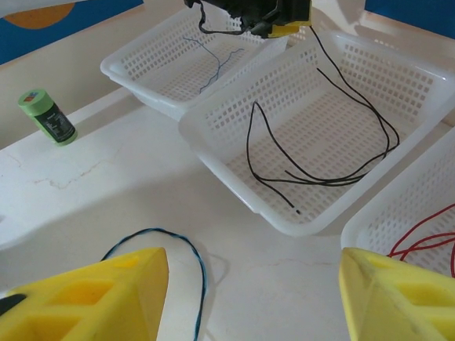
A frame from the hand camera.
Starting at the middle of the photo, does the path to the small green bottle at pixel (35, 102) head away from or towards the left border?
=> Towards
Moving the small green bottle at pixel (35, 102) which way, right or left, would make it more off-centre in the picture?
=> Left
